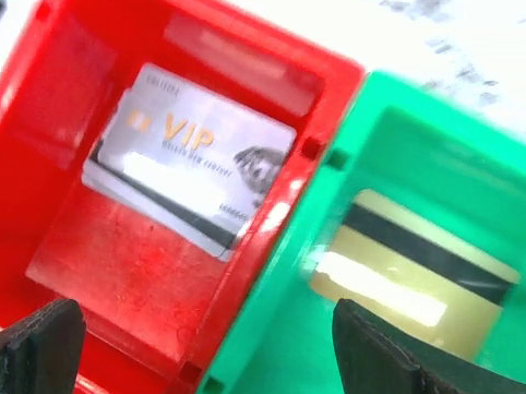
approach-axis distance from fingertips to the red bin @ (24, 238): 73 millimetres
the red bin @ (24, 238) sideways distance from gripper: Left: 93 millimetres
